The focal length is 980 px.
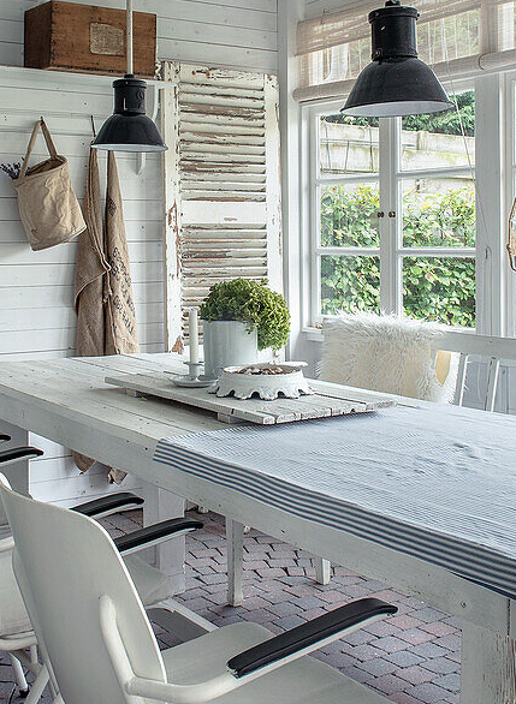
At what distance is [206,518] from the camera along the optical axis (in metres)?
4.74

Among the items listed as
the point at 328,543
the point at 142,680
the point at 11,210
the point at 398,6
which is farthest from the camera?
the point at 11,210

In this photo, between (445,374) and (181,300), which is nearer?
(445,374)

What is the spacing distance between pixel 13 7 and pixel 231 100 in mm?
1194

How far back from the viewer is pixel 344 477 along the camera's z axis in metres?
1.91

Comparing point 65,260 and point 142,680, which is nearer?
point 142,680

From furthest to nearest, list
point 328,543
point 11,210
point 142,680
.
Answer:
1. point 11,210
2. point 328,543
3. point 142,680

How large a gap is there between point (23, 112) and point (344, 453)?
2874 mm

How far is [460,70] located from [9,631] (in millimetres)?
3129

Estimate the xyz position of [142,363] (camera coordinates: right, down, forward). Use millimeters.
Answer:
(-434, 41, 3662)

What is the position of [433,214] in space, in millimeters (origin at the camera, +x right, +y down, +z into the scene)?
(818, -644, 4538)

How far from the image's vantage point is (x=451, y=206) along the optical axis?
14.6 ft

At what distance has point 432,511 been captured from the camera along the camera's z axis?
5.56 ft

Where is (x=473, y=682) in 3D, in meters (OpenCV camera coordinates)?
(0.33, 0.50, 1.52)

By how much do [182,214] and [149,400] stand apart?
2189 millimetres

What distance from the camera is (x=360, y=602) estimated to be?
5.27 feet

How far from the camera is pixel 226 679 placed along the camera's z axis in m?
1.42

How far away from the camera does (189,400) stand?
103 inches

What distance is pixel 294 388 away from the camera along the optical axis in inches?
106

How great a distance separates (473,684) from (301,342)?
3.84 m

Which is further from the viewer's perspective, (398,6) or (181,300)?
(181,300)

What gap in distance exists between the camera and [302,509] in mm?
1756

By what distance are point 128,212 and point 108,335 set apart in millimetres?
641
